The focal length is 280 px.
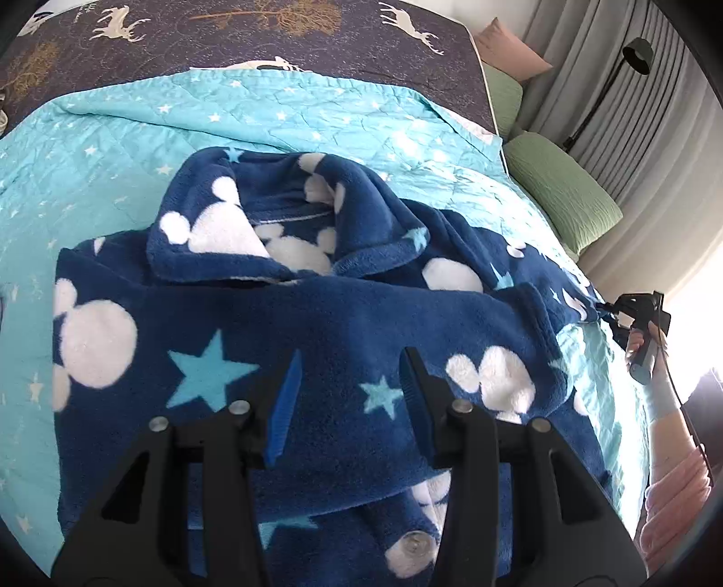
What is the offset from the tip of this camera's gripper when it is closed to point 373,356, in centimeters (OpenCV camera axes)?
(1.2, 0.3, 1.5)

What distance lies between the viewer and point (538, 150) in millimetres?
808

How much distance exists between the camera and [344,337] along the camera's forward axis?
0.482 feet

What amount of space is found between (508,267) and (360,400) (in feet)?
0.79

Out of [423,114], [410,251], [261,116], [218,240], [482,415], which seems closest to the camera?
[482,415]

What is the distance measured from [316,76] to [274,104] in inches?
5.98

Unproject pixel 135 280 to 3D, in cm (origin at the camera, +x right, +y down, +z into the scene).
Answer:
(-14.6, -0.4, 14.6)

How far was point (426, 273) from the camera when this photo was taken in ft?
0.76

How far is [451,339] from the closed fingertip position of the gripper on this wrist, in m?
0.08

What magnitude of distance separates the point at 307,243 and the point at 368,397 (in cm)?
13.6

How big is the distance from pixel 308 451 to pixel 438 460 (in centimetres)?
6.7

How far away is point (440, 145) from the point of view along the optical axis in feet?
2.08

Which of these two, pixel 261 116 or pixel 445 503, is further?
pixel 261 116

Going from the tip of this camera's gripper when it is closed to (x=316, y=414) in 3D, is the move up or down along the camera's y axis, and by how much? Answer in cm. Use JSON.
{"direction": "down", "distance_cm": 2.6}

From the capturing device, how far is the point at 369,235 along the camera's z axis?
20.5 centimetres

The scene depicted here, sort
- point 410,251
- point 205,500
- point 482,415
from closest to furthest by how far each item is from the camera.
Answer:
point 205,500 → point 482,415 → point 410,251

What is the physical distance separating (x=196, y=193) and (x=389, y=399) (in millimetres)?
181

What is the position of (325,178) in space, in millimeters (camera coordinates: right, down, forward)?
(-23, -93, 228)

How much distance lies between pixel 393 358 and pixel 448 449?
0.09m

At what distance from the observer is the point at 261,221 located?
0.22 m

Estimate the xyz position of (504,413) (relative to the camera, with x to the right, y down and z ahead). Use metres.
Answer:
(0.106, 0.088, 0.156)

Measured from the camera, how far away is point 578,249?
2.270 ft

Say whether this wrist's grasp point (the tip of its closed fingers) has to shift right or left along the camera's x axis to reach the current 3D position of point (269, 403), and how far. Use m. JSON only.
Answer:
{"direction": "left", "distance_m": 0.026}

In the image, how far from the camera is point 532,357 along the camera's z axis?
7.19 inches

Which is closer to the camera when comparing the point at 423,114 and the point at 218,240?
the point at 218,240

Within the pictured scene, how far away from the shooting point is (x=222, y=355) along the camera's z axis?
132 millimetres

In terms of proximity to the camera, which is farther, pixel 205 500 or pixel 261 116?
pixel 261 116
